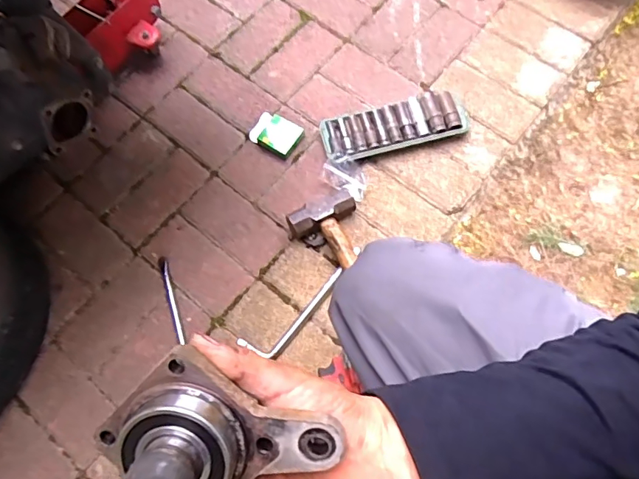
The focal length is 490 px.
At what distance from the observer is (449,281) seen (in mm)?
490

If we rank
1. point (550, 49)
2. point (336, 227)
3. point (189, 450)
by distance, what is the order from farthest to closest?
1. point (550, 49)
2. point (336, 227)
3. point (189, 450)

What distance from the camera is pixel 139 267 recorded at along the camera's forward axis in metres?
0.853

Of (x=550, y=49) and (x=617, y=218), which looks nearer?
(x=617, y=218)

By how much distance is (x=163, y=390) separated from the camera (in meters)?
0.255

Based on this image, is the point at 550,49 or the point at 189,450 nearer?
the point at 189,450

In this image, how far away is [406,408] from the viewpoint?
0.289 m

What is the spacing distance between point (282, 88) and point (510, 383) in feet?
2.622

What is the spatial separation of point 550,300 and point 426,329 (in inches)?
4.68

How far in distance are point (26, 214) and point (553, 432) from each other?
3.107ft

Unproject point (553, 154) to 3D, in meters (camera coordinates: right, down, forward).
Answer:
(0.444, -0.162, 0.922)

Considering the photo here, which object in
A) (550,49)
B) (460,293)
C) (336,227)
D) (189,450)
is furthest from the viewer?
(550,49)

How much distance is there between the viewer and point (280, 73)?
3.227 feet

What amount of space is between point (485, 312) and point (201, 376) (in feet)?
1.000

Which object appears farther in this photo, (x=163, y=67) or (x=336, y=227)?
(x=163, y=67)

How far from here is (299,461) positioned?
0.846 ft

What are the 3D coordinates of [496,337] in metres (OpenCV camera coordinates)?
(0.165, 0.092, 0.455)

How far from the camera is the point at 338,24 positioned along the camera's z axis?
1.032m

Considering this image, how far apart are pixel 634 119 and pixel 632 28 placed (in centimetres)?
23.5

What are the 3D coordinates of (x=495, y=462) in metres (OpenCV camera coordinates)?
(0.101, 0.128, 0.278)

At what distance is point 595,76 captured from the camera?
982 millimetres

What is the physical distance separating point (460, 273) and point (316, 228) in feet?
1.230

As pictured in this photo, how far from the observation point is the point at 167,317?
2.690ft
